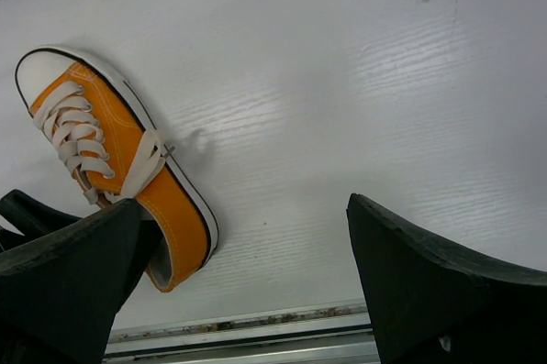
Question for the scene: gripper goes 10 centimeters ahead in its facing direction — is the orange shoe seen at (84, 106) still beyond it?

Yes.

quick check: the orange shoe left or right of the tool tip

left

